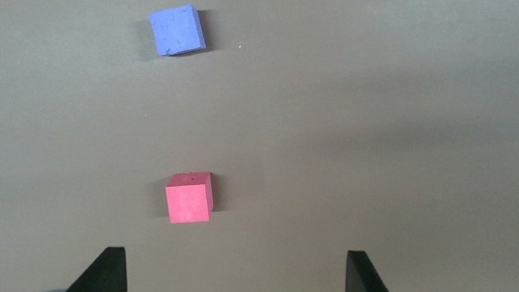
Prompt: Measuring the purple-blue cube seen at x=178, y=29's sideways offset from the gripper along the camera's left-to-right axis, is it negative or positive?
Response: negative

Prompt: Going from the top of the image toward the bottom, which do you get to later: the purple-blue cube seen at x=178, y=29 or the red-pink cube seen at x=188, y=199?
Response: the red-pink cube

